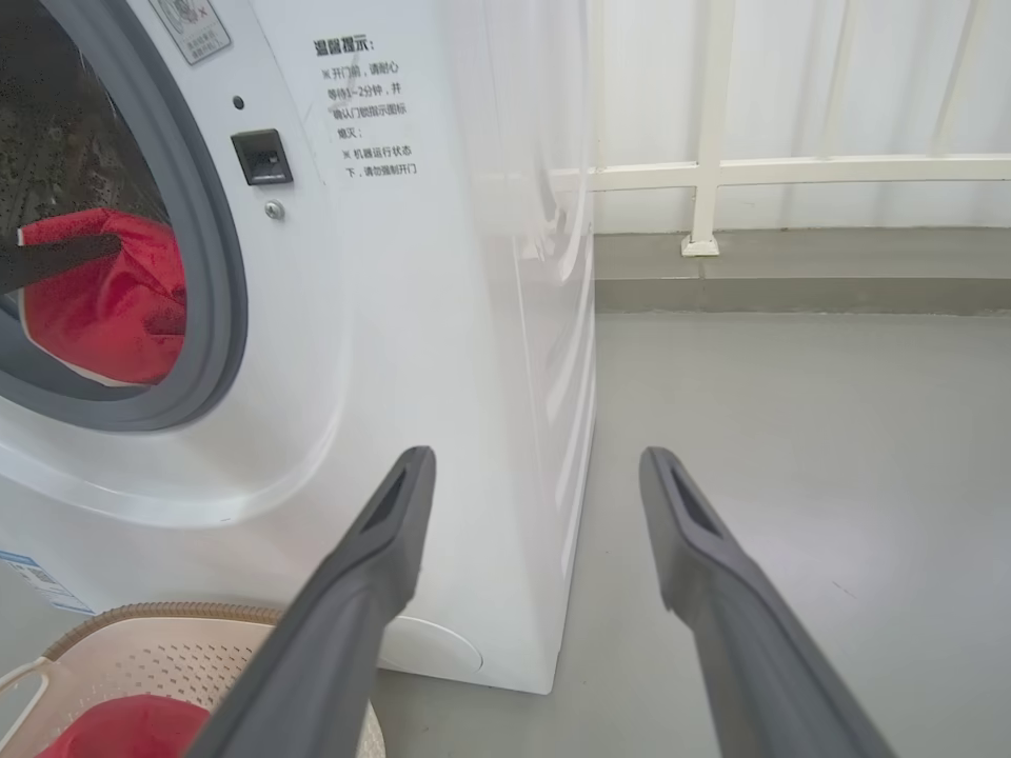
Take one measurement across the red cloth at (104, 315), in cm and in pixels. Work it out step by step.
True size ≈ 11.4 cm
Edges: (100, 207), (108, 383)
Size in pixels = √((108 − 100)² + (383 − 207)²) = 176 px
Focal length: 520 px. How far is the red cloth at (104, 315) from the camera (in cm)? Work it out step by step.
Distance from the camera = focal length × true size ÷ size in pixels = 520 × 11.4 ÷ 176 = 33.7 cm
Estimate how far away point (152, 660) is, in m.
0.46
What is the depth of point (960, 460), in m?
0.66
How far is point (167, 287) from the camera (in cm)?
33.3
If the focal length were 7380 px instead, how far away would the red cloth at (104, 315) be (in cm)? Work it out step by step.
Distance from the camera = focal length × true size ÷ size in pixels = 7380 × 11.4 ÷ 176 = 478.0 cm
